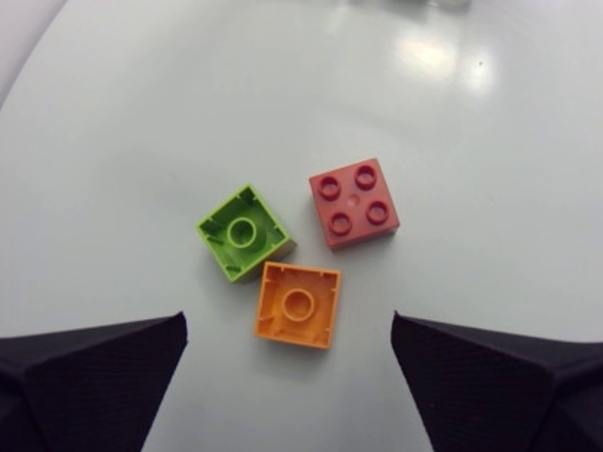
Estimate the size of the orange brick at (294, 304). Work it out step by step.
Real size ≈ 3.1 cm
Opposite edges: (260, 299), (335, 310)
Apparent size = √((335 − 260)² + (310 − 299)²) = 76 px
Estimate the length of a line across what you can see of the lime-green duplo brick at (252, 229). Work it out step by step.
Real size ≈ 3.2 cm
Opposite edges: (215, 257), (273, 214)
Apparent size = √((273 − 215)² + (257 − 214)²) = 72 px
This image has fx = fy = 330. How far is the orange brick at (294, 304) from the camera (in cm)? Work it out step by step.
Depth = focal length × real size / apparent size = 330 × 3.1 / 76 = 13.5 cm
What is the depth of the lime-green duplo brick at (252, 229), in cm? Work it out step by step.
Depth = focal length × real size / apparent size = 330 × 3.2 / 72 = 14.7 cm
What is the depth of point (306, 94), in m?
0.17
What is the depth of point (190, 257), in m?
0.17
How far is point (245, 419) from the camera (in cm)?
14.8
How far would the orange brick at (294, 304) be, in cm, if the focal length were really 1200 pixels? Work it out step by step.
Depth = focal length × real size / apparent size = 1200 × 3.1 / 76 = 48.9 cm
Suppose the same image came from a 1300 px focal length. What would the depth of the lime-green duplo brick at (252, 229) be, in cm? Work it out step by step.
Depth = focal length × real size / apparent size = 1300 × 3.2 / 72 = 57.8 cm
